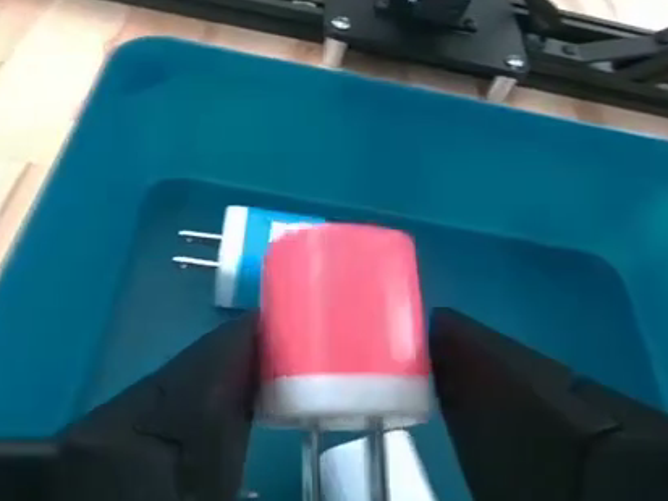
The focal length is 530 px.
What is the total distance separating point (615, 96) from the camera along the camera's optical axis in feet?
1.202

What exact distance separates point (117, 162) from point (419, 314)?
0.481ft

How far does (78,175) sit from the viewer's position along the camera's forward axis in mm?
167

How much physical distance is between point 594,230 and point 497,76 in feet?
0.374

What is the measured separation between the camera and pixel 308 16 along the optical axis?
12.99 inches

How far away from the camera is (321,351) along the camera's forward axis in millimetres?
90

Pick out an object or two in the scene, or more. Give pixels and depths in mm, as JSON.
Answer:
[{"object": "red plug", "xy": [338, 325], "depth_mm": 91}, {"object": "blue plug", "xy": [243, 252], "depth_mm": 191}]

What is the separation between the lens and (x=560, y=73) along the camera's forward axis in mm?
347

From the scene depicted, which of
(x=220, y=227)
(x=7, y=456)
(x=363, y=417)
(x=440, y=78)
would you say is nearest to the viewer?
(x=7, y=456)

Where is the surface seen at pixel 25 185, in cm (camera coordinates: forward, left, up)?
(23.4, 14.4, 3.1)

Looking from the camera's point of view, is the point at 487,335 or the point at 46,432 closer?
the point at 487,335

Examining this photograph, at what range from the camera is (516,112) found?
220mm

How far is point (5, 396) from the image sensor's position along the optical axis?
13.0cm

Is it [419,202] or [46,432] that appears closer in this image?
[46,432]

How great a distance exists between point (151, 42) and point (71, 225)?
80 millimetres

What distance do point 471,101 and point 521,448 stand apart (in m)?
0.171

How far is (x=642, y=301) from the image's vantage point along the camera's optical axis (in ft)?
0.841

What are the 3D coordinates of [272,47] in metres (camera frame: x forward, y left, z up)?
(0.332, 0.040, 0.131)
